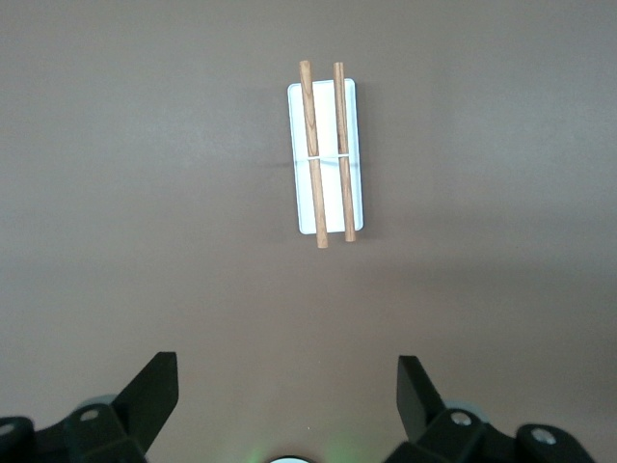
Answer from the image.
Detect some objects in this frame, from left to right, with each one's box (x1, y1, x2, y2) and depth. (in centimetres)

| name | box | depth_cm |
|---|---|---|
| white plastic tray | [288, 79, 363, 234] | 57.3 |
| wooden stick | [300, 61, 328, 249] | 46.7 |

